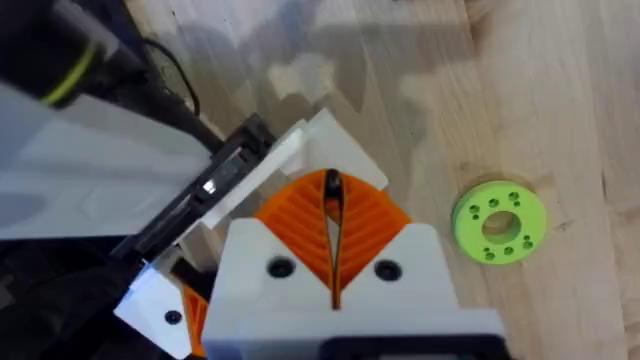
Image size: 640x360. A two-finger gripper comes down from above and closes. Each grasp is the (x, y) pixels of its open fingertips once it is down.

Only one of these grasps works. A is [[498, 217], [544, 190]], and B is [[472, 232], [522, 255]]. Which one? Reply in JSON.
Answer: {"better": "A", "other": "finger_hits_object"}

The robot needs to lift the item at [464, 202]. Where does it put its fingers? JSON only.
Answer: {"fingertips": [[496, 217], [498, 268]]}

